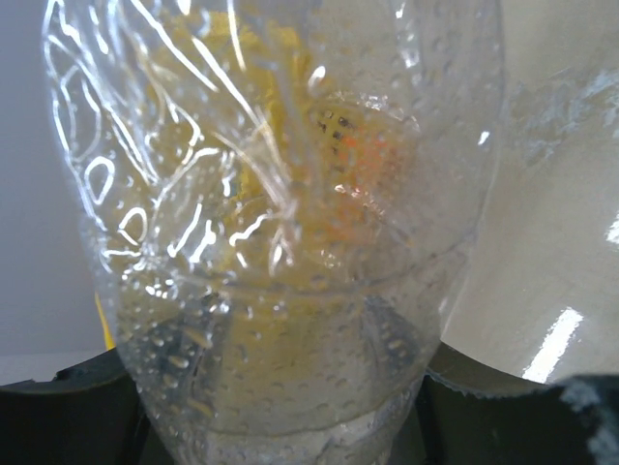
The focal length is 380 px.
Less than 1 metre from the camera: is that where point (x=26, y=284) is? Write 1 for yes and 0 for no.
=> 1
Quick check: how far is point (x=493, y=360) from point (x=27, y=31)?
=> 64.6 centimetres
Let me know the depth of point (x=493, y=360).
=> 38.3 centimetres
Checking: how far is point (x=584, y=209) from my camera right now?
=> 33.7 centimetres
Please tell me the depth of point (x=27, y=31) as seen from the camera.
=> 44.6 centimetres
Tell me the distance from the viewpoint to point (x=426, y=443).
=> 6.6 centimetres
